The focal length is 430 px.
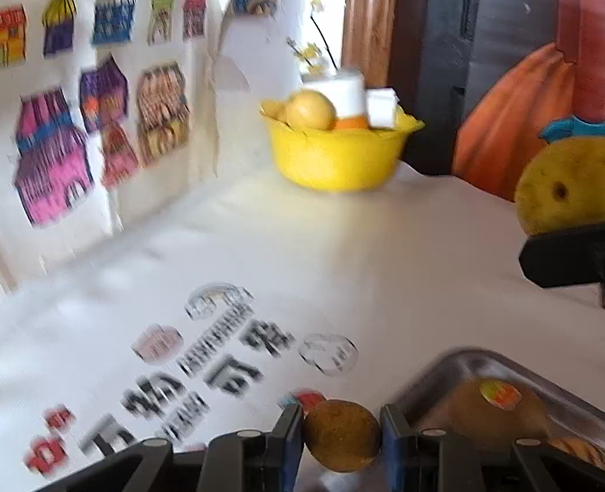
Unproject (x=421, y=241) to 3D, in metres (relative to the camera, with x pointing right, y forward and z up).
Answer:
(0.134, 0.476, 0.007)

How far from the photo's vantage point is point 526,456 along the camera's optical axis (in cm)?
7.7

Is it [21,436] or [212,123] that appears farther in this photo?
[212,123]

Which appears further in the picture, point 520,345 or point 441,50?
point 441,50

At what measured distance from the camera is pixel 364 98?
55.1 cm

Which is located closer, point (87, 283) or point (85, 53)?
point (85, 53)

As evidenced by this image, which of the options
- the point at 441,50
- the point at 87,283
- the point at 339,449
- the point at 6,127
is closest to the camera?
the point at 339,449

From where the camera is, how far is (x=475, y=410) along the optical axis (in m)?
0.219

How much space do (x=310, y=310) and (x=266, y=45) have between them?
0.406 metres

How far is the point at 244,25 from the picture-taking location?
51.8cm

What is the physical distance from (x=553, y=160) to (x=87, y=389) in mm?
311

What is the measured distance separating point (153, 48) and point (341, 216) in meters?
0.292

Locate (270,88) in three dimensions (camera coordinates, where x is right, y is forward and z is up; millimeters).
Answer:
(-50, 611, 235)

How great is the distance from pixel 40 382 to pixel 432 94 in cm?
81.6

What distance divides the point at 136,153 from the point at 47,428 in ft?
0.901

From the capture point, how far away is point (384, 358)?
1.028ft

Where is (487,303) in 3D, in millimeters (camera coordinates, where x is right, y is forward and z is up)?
(172, 375, -51)

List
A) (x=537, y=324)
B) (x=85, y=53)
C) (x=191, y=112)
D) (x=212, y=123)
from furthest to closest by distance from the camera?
(x=212, y=123), (x=191, y=112), (x=537, y=324), (x=85, y=53)

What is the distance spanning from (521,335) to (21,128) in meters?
0.456

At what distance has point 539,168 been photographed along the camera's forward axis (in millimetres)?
130

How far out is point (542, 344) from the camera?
324 millimetres

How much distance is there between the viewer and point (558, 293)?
387 mm

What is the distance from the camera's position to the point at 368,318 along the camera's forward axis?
1.165 feet
